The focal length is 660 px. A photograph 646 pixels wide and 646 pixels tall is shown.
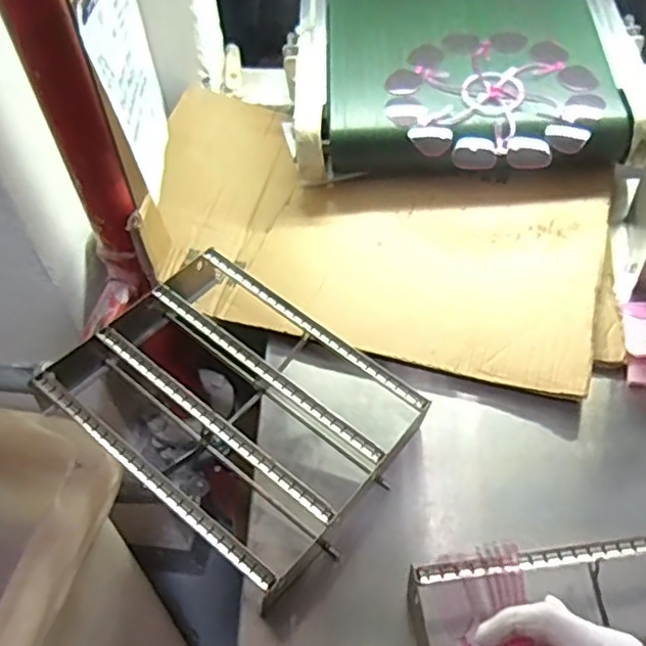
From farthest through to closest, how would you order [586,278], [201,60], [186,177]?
1. [201,60]
2. [186,177]
3. [586,278]

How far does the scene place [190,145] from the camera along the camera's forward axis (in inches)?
37.39

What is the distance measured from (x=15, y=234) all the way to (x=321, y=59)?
0.509 metres

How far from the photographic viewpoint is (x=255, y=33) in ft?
3.664

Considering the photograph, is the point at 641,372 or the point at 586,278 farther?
the point at 586,278

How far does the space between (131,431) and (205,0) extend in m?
0.686

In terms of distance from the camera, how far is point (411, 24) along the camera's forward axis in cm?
97.0

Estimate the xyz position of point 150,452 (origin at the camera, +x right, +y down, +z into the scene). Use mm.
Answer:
(-274, 206, 1044)

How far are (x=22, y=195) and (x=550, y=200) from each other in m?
0.659

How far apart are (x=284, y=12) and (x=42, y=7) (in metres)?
0.582

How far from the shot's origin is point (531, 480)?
25.86 inches

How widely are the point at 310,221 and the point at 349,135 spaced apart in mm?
132

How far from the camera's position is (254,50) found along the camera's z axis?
113.8cm

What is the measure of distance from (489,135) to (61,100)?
532mm

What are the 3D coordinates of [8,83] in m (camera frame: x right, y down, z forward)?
(-0.319, -0.243, 0.666)

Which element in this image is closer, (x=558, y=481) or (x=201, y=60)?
(x=558, y=481)

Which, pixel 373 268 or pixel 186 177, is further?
pixel 186 177

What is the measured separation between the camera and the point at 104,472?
2.059ft

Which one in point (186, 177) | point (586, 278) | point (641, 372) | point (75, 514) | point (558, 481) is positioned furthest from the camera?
point (186, 177)

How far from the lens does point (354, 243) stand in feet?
2.837

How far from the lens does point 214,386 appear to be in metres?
1.050

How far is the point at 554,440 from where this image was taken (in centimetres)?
68.0

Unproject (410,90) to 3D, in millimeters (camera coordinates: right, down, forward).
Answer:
(124, -329, 930)
